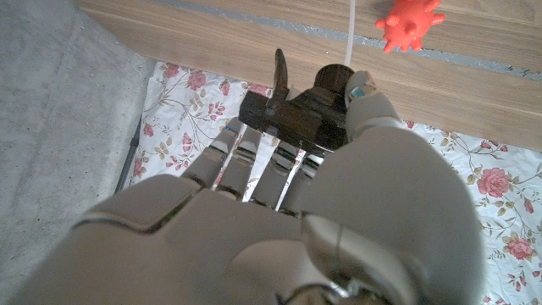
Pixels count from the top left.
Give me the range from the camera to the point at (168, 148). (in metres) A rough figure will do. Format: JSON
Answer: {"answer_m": 0.61}
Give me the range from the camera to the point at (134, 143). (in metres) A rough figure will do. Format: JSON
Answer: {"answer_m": 0.62}
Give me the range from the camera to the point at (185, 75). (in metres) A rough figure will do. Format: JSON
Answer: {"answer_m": 0.62}
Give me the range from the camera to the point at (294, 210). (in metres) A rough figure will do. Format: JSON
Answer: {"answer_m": 0.12}
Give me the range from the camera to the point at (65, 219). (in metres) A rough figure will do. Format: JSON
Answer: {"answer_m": 0.53}
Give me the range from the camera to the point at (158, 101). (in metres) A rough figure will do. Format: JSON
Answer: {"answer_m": 0.61}
